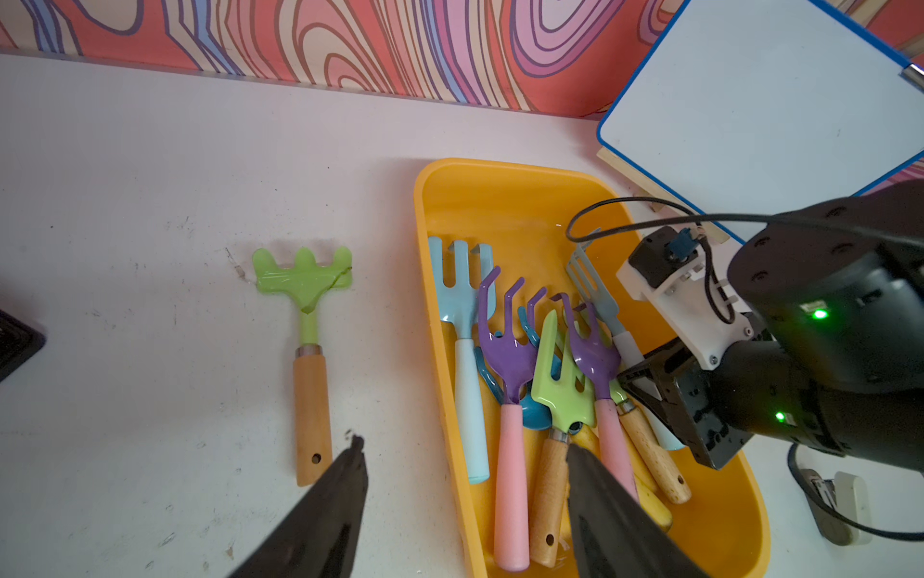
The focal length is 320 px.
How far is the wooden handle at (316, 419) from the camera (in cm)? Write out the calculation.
True span ≈ 2.3 cm
Opposite edges: (295, 420), (329, 419)
Span in pixels = sqrt((329 - 295)^2 + (420 - 419)^2) = 34 px
Depth = focal length * true span / span in pixels = 320 * 2.3 / 34 = 21.6 cm
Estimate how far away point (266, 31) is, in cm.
35.1
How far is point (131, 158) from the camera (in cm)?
27.9
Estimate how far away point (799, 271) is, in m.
0.149
